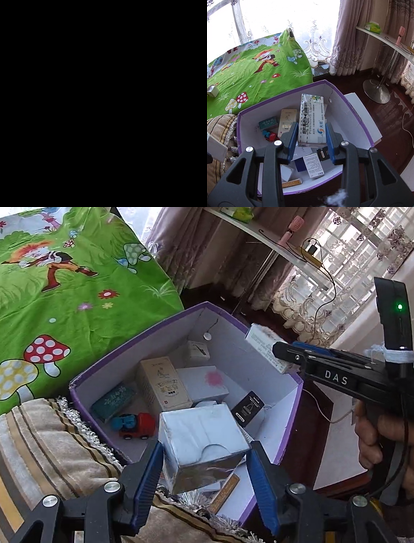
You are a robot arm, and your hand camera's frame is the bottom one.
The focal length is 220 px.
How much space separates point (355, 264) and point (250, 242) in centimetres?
79.1

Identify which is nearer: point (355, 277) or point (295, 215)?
point (295, 215)

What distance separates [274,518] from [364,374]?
5.35 inches

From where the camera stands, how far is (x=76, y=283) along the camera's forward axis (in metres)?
0.310

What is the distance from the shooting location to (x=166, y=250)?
94.0 cm

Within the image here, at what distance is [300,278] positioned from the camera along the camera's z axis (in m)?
1.443

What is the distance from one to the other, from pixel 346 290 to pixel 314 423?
98.8 centimetres

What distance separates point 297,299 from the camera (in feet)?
5.056

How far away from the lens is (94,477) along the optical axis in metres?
0.121

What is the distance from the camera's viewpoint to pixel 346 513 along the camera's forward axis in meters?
0.058

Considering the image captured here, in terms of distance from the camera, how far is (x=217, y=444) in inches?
4.14

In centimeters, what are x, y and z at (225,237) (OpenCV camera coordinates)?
(12.3, -91.5, 125.4)

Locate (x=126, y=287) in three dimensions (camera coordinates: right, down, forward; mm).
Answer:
(-140, -157, 348)

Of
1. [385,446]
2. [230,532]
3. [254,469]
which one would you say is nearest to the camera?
[254,469]

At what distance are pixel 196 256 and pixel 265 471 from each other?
1340mm

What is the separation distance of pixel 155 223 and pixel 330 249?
119.7cm

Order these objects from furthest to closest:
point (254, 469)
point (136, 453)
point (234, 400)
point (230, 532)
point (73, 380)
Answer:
point (234, 400) → point (136, 453) → point (73, 380) → point (230, 532) → point (254, 469)

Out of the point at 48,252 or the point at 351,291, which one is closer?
the point at 48,252

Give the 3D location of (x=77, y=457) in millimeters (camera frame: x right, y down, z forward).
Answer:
(-94, 58, 131)

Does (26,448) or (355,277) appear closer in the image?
(26,448)

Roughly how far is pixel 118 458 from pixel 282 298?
5.683 feet

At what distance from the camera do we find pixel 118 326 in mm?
289

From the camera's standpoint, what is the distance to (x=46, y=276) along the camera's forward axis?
28.9cm
